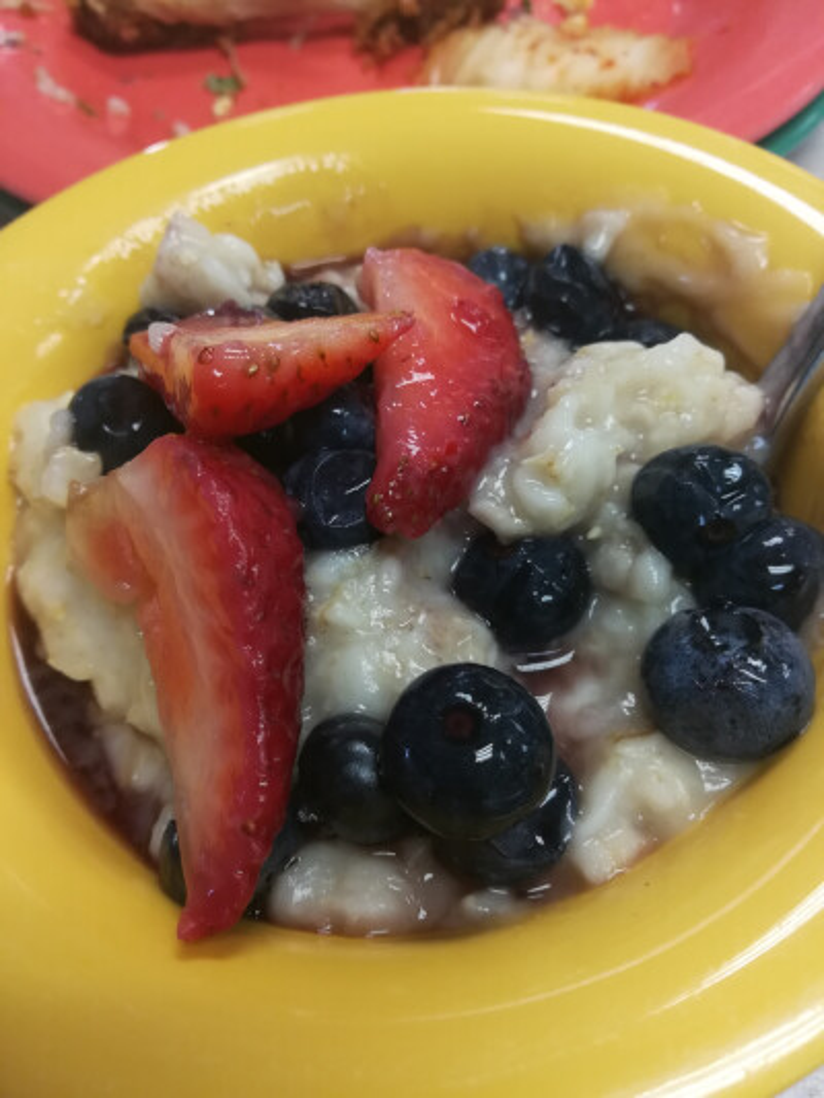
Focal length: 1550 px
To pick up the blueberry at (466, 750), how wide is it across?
14 mm

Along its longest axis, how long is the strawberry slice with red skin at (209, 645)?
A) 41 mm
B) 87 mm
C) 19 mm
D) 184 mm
A) 41 mm

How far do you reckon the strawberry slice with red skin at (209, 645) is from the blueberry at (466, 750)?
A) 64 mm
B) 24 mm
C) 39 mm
B) 24 mm

